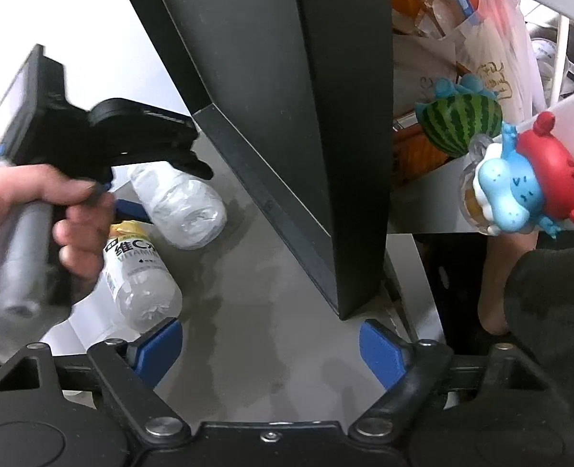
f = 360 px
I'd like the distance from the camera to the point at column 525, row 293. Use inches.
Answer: 11.2
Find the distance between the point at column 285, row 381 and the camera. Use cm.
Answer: 24.8
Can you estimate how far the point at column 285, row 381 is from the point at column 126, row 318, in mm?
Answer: 152
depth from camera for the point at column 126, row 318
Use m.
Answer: 0.289
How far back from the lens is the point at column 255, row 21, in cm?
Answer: 17.9
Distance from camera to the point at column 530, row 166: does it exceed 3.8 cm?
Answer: yes
